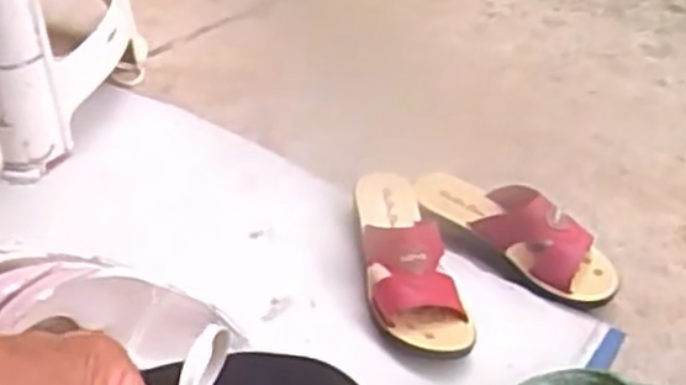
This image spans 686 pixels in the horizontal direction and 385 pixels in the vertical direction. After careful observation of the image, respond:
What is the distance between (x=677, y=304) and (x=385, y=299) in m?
0.311

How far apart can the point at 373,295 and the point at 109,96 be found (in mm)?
447

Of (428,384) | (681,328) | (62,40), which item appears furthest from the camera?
(62,40)

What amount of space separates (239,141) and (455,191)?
0.849 feet

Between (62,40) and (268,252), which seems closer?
(268,252)

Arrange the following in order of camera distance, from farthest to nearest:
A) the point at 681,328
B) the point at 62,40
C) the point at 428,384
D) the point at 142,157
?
the point at 62,40 > the point at 142,157 > the point at 681,328 > the point at 428,384

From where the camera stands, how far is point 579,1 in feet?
4.457

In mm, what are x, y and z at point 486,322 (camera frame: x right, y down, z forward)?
(136, 124, 884)

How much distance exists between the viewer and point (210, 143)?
1.056 m

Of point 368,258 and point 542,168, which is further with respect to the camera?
point 542,168

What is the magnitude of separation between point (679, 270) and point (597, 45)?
0.405 metres

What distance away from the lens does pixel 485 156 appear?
1063 mm

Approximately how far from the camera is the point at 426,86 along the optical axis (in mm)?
1183

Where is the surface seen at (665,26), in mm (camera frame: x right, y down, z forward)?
(462, -238, 1333)

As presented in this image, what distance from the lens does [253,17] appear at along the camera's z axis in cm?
127.6

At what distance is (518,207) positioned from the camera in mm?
919

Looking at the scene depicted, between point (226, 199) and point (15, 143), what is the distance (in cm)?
23.4

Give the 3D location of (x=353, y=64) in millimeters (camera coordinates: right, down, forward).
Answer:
(14, -170, 1221)

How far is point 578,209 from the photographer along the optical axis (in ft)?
3.365

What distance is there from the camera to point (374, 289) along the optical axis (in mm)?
872

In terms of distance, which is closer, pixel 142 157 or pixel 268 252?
pixel 268 252

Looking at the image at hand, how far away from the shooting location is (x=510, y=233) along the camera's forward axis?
3.055 feet

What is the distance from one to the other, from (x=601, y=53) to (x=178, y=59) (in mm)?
567
